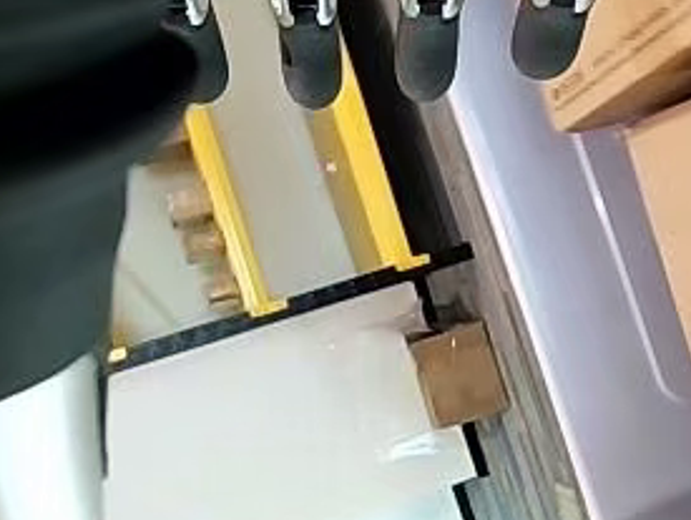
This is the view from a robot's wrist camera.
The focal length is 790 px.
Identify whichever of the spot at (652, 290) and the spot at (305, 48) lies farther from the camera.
the spot at (652, 290)

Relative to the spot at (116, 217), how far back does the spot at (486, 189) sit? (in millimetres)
432 mm

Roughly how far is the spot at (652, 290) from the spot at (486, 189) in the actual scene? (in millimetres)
124 mm

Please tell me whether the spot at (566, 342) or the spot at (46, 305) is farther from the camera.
the spot at (566, 342)

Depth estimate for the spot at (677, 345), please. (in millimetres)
496 mm

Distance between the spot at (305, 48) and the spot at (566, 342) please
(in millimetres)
371 mm

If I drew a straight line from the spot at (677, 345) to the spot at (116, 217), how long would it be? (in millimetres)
489 mm

